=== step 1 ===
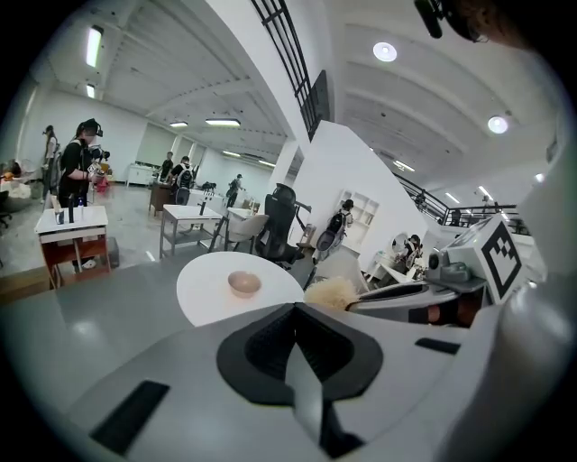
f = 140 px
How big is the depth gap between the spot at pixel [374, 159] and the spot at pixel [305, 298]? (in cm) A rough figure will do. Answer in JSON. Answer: {"estimate_cm": 288}
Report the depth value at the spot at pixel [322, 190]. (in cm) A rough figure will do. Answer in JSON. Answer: {"estimate_cm": 340}
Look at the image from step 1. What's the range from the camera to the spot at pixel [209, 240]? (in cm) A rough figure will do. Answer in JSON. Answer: {"estimate_cm": 214}
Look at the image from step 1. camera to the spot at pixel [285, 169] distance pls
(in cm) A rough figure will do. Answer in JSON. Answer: {"estimate_cm": 286}
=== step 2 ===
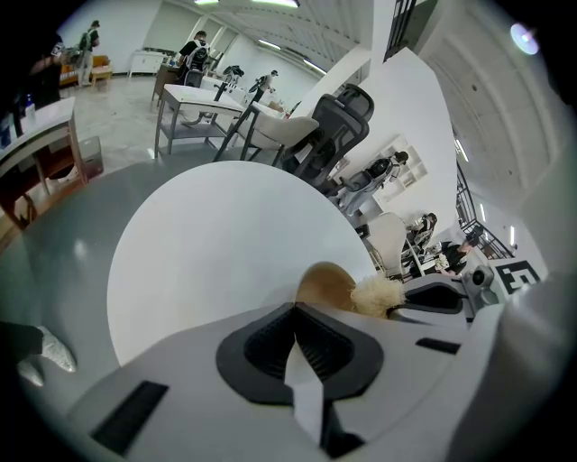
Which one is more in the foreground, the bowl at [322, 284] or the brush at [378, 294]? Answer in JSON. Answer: {"estimate": "brush"}
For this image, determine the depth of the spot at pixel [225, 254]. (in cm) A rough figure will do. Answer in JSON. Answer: {"estimate_cm": 14}
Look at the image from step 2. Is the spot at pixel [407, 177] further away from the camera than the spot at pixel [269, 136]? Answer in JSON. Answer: {"estimate": true}
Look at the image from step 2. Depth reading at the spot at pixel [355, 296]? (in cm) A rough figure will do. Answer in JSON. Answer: {"estimate_cm": 13}
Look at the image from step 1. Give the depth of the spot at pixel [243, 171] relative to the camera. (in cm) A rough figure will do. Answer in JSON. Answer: {"estimate_cm": 534}
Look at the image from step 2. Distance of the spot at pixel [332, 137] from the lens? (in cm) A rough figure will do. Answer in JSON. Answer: {"estimate_cm": 80}
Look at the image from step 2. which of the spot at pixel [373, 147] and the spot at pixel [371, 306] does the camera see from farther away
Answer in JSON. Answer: {"estimate": "spot at pixel [373, 147]"}
